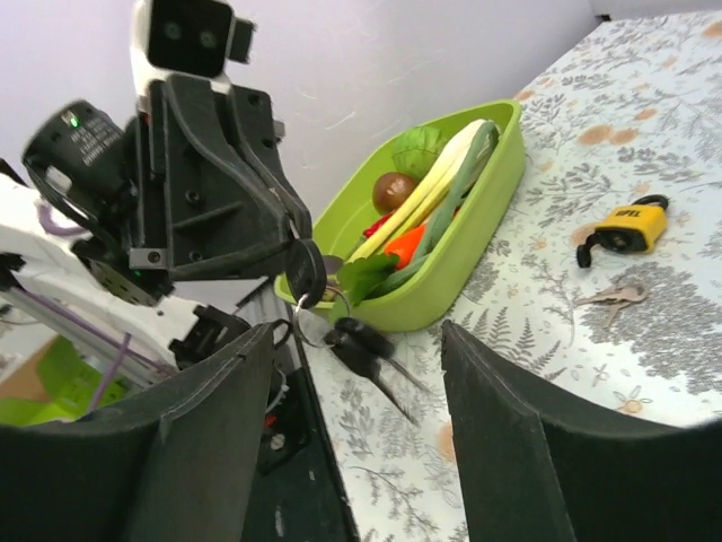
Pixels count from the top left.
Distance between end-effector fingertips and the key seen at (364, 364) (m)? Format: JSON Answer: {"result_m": 0.011}
